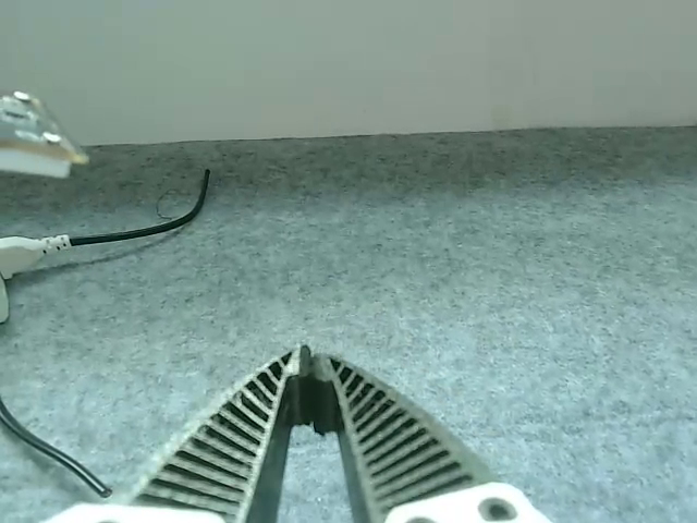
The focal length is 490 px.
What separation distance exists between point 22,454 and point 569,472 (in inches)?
9.06

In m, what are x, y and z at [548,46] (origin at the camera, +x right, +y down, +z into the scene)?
(0.157, -0.180, 0.412)

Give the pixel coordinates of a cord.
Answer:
(142, 233)

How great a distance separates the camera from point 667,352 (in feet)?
0.853

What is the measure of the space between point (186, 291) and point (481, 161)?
258 mm

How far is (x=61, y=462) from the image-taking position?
0.194 metres

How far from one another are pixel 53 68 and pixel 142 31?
0.075 metres

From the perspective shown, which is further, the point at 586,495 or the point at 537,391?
the point at 537,391

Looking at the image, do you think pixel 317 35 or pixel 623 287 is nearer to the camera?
pixel 623 287

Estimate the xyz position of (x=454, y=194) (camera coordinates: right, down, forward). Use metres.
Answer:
(0.071, -0.051, 0.370)

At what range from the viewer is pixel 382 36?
389mm

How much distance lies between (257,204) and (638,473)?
274mm

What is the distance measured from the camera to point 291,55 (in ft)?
1.276

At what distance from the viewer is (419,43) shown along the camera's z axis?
1.301ft

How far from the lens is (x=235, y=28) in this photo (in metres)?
0.371

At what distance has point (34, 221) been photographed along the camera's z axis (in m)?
0.330

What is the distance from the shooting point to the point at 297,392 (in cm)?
11.4

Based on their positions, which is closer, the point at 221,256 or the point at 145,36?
the point at 221,256
